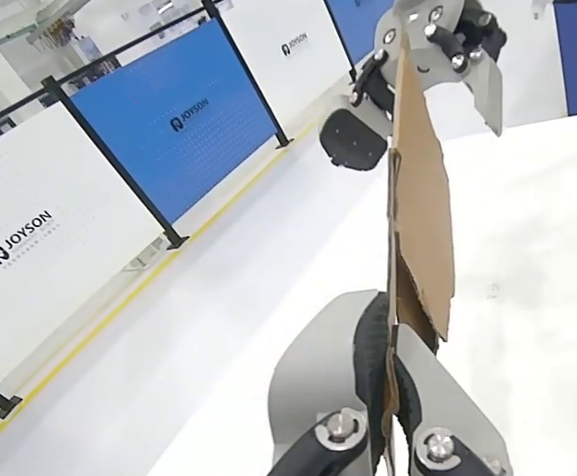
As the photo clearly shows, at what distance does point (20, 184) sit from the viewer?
2778mm

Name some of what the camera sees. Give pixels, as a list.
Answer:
- flat carton [422,205]

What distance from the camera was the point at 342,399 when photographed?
0.10 m

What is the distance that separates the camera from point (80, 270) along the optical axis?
2906 mm

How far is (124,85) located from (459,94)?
2.26 m

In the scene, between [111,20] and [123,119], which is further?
[111,20]

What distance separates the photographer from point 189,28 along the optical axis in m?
3.90

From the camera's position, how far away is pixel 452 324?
0.43m

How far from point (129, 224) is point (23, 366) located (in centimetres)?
106.3

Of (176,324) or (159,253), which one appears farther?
(159,253)

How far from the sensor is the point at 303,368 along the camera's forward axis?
10.4cm

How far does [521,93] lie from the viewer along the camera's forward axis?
8.697 feet

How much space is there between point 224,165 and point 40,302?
166.0cm

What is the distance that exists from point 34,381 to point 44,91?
1692mm

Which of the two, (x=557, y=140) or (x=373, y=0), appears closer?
(x=557, y=140)

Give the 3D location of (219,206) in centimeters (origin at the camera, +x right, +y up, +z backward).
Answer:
(-50.8, 22.2, -359.5)

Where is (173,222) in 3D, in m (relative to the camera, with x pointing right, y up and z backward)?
(-0.802, 0.096, -3.404)

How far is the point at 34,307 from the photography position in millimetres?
2690
